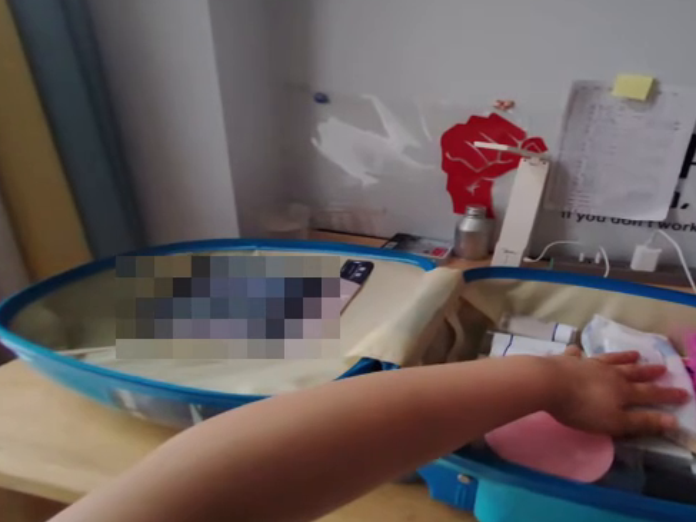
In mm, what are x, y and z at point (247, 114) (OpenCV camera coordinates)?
(-191, -375, 921)

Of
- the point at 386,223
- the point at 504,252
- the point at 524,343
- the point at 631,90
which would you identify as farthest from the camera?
the point at 386,223

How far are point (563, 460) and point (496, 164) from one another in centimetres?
61.3

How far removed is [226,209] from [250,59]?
37.1 cm

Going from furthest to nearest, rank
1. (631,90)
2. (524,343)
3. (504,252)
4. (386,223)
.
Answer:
1. (386,223)
2. (504,252)
3. (631,90)
4. (524,343)

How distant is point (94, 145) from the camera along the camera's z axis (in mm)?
801

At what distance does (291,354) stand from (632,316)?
464mm

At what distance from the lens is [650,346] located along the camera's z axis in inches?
17.60

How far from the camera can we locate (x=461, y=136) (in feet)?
2.493

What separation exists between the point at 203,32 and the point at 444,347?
2.134ft

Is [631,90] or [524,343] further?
[631,90]

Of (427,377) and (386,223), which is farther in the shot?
(386,223)

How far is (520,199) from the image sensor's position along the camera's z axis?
0.746 meters

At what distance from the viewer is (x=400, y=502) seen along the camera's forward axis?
0.381m

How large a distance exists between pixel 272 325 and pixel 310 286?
0.267 feet

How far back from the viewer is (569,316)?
528mm

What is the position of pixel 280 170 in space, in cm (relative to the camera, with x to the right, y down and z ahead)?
(-13.0, -23.7, 94.4)

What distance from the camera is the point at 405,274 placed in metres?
0.581

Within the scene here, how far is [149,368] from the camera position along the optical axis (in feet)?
1.593

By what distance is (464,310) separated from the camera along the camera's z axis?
0.530 metres

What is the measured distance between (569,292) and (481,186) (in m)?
0.374

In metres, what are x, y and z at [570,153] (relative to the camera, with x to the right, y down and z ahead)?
(0.377, -0.245, 0.698)
